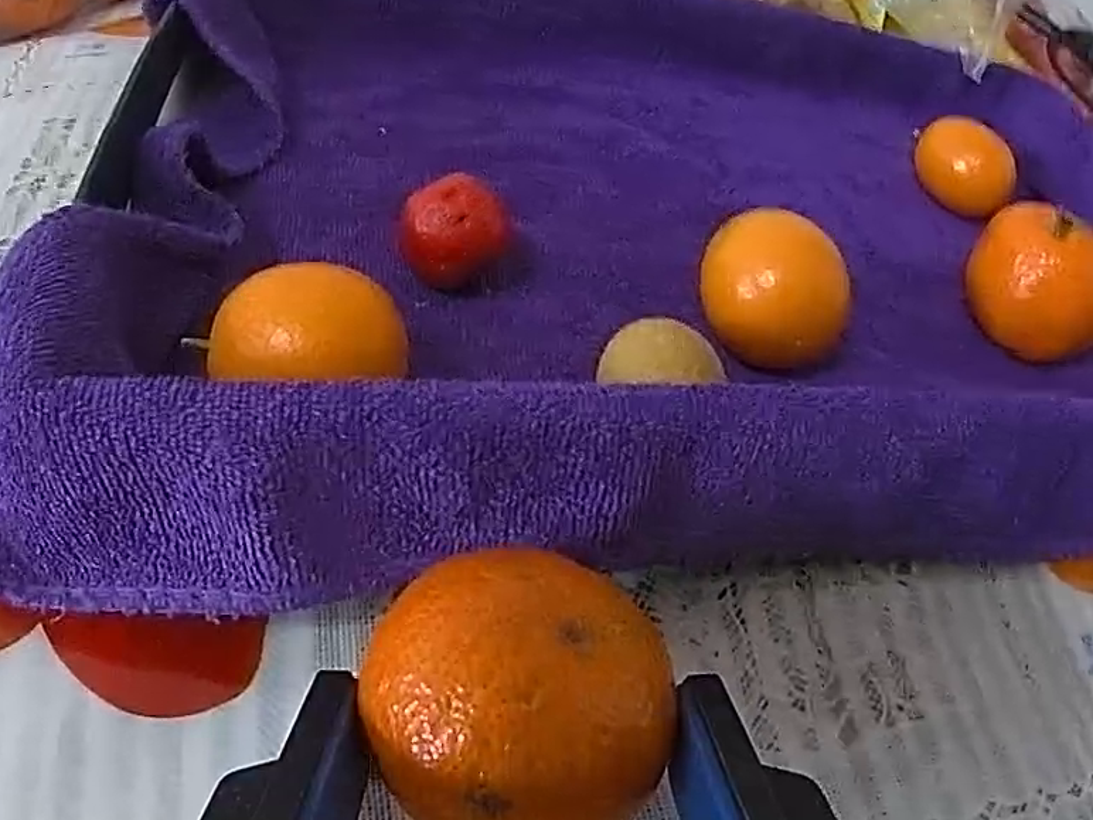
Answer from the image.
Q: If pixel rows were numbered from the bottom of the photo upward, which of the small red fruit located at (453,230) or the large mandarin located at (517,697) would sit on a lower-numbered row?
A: the large mandarin
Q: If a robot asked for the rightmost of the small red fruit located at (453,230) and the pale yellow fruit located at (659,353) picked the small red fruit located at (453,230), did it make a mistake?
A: yes
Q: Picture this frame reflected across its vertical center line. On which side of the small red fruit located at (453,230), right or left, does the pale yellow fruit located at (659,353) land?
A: left
